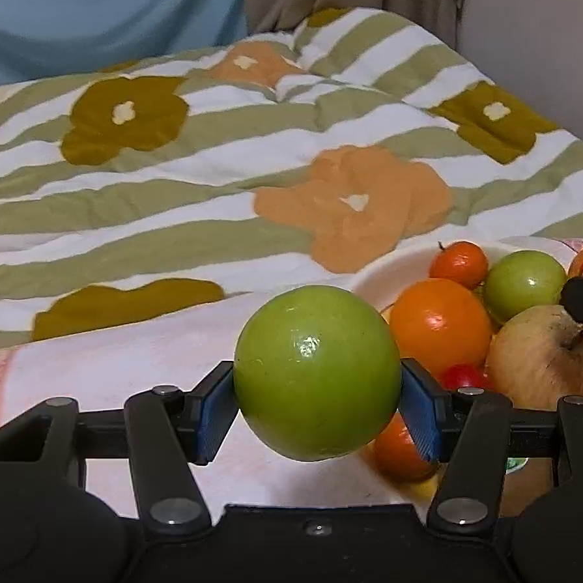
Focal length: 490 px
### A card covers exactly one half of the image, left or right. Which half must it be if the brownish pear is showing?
left

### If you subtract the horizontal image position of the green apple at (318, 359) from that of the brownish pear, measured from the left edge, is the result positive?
yes

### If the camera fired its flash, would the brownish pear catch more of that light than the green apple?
no

